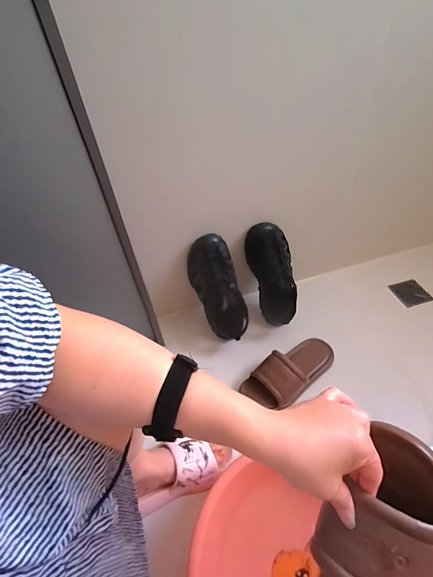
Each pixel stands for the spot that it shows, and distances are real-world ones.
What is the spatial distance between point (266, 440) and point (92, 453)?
0.187 meters

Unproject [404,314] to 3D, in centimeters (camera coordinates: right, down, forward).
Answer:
(57.5, 7.9, 97.9)

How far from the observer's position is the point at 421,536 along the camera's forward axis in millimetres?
276

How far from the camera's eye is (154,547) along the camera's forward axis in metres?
0.618

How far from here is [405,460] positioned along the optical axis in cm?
31.2

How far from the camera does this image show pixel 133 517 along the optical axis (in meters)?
0.442

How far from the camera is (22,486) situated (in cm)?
31.0

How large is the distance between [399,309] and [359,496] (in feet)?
2.699

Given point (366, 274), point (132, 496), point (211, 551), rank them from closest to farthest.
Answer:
1. point (132, 496)
2. point (211, 551)
3. point (366, 274)

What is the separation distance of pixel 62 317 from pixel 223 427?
0.161 meters

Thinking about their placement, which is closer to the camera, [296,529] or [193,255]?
[296,529]

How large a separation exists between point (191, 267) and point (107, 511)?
571 millimetres

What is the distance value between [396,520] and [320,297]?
77.7cm

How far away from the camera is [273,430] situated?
27.2 cm

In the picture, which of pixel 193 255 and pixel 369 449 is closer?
pixel 369 449

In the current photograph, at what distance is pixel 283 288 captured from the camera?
2.683ft

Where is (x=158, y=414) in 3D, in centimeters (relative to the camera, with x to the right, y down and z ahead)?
(-5.1, 11.0, 28.1)

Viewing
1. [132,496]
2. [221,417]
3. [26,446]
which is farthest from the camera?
[132,496]

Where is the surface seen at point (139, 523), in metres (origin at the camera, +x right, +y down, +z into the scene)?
(-0.107, 0.327, 0.446)

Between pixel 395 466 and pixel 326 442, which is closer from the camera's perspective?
pixel 326 442

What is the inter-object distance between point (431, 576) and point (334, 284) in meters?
0.833

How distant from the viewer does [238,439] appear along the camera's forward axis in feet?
0.866

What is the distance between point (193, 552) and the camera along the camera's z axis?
0.495m
